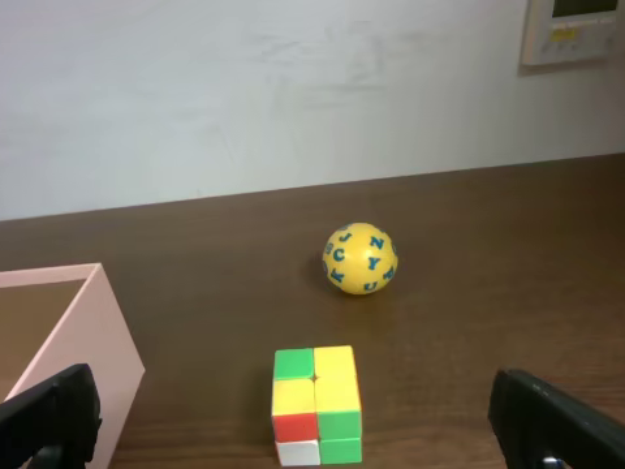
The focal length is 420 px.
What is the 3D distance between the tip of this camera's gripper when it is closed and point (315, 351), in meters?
0.18

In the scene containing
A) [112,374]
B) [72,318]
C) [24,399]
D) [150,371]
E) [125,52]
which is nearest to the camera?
[24,399]

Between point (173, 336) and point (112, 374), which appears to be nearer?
point (112, 374)

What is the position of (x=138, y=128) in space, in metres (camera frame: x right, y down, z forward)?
(-0.238, -0.145, 0.568)

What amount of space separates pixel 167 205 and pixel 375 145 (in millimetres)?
316

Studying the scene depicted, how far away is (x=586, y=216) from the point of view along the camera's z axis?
48.9 cm

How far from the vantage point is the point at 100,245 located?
521 millimetres

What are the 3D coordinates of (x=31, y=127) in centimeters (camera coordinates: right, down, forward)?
(-38.0, -14.6, 55.6)

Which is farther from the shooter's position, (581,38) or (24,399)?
(581,38)

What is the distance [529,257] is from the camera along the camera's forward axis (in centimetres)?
42.8

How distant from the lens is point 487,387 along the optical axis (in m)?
0.30

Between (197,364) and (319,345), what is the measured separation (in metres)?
0.10

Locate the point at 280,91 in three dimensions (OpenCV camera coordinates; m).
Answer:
(-0.043, -0.190, 0.560)

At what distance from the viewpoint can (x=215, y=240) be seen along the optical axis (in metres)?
0.51

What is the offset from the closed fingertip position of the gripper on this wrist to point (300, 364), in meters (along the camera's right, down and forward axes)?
(-0.005, 0.045, 0.165)

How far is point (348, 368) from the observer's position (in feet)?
0.83

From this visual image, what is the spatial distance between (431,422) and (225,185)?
446 mm

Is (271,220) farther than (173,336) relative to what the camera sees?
Yes

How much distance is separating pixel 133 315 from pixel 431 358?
27.0 cm

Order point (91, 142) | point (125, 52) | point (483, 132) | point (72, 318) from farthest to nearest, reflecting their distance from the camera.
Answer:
point (483, 132)
point (91, 142)
point (125, 52)
point (72, 318)

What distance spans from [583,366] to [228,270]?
324 mm

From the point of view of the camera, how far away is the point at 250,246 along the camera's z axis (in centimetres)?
48.9

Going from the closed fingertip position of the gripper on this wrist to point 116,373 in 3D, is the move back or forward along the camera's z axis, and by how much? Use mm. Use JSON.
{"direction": "forward", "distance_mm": 185}

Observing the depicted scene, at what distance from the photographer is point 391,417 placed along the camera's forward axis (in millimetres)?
281

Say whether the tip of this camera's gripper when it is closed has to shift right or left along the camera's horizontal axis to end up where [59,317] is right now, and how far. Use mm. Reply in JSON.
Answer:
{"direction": "left", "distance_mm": 180}

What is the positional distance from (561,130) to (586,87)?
0.205ft

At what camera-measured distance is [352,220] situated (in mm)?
525
